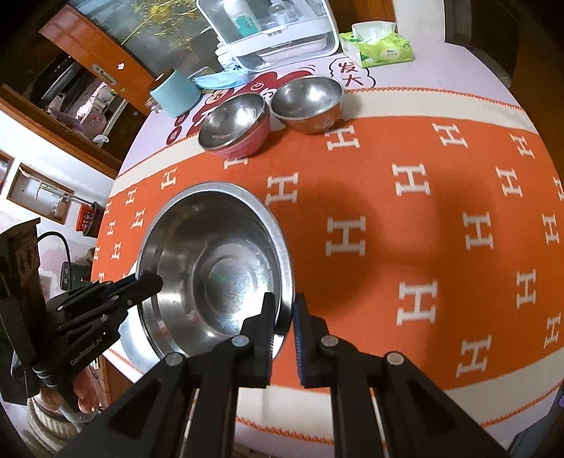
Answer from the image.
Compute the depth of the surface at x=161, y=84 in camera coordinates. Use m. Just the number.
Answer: 0.366
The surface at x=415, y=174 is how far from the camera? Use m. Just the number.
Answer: 0.223
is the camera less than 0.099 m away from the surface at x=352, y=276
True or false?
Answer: false
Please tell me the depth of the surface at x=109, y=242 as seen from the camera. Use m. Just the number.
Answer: 0.444
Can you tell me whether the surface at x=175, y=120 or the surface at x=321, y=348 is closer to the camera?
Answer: surface at x=321, y=348
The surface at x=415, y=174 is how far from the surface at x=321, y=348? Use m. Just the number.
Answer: 0.247
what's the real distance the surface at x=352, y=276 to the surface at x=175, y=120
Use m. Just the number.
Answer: 0.605
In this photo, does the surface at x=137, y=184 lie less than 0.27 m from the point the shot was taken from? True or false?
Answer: false
